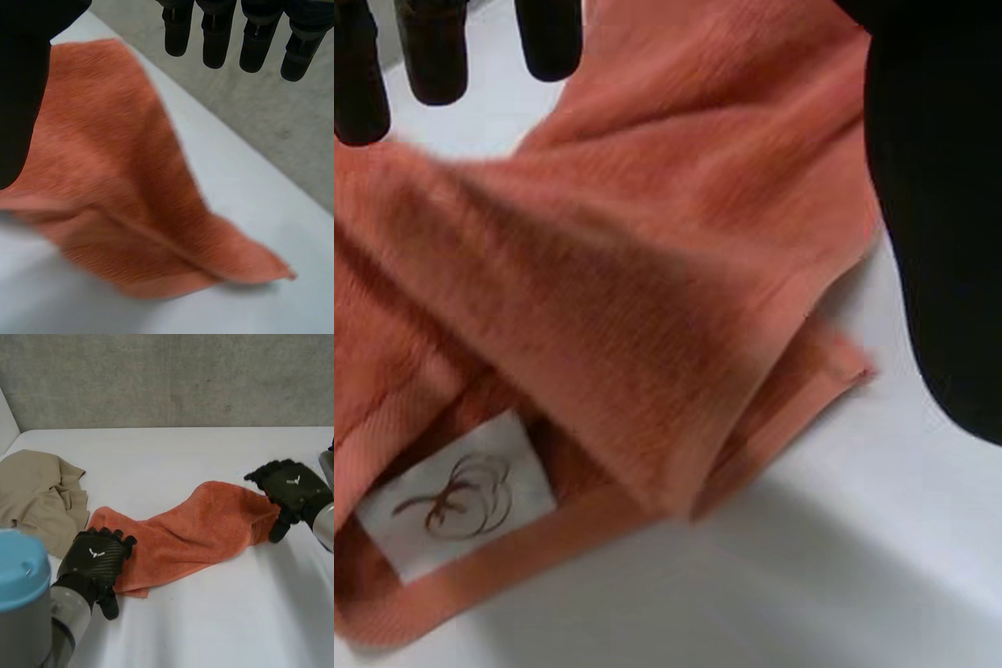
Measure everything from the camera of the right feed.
Give me the longest visible dimension of the white label at (457, 496). Measure in cm. A rough figure will do. Answer: approximately 5cm
How much jaw opening does the white label at (457, 496) require? Measure in cm. A rough figure will do. Answer: approximately 3cm
How much distance separates the camera from the white label at (457, 496)? Measure in cm. A rough figure will do. Answer: approximately 21cm
